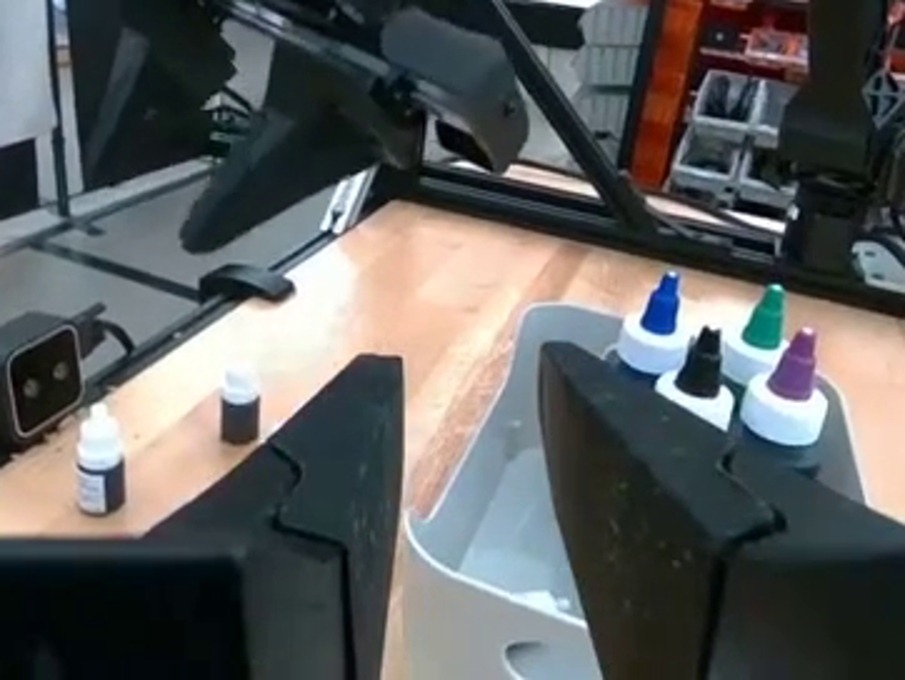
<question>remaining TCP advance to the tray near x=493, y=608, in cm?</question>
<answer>Approx. 7.2cm.</answer>
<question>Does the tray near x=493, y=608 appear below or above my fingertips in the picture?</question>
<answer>Below.</answer>
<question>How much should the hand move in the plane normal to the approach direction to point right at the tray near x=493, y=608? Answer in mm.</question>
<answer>16mm to the right, 114mm down.</answer>
